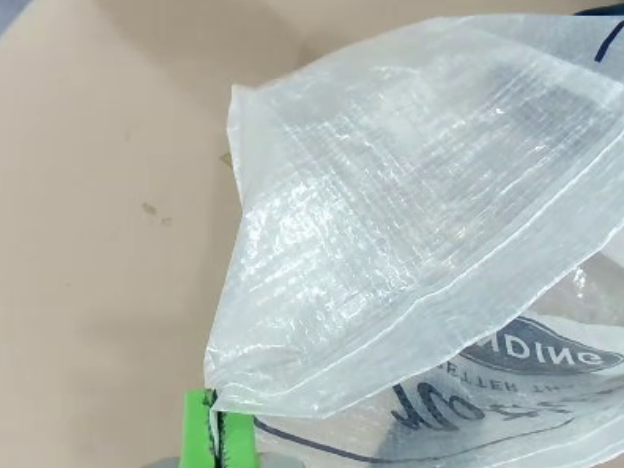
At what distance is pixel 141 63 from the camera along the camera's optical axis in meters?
0.351

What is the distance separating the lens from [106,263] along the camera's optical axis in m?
0.344

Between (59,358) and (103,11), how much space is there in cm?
23.6

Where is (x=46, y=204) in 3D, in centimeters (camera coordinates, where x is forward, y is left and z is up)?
(34.4, 17.2, 2.2)

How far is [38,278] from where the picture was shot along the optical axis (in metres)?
0.341

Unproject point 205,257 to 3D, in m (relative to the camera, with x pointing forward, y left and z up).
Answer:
(0.347, 0.065, -0.014)

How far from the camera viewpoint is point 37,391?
1.106 feet

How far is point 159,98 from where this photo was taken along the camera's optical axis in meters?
0.351

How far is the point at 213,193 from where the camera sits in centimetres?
34.9

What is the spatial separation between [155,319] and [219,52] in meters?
0.175

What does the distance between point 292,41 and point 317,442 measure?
0.253 m

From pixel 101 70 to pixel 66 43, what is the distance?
1.36 inches

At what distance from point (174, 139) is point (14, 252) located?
13.0 cm

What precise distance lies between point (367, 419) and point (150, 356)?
0.141m

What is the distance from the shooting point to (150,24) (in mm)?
353

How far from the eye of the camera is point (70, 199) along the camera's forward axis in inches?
13.57

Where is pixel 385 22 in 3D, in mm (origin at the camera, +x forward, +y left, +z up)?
(360, -50, 140)

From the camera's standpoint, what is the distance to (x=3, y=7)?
4.026 feet
